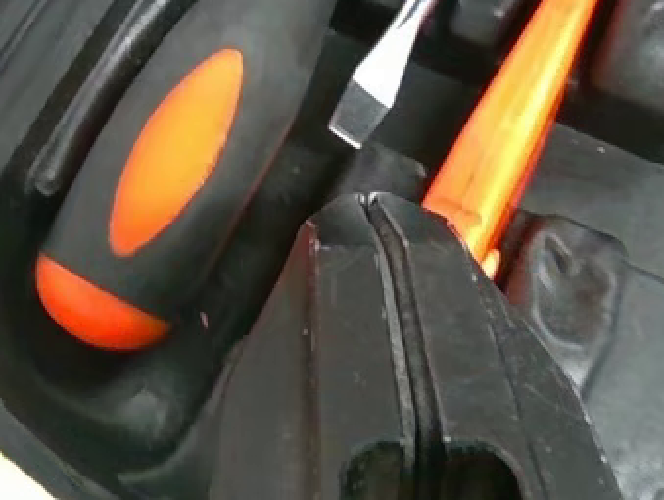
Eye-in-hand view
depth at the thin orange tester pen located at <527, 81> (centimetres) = 10.9
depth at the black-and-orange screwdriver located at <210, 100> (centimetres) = 10.8
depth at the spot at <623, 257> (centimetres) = 10.7
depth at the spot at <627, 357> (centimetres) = 11.5
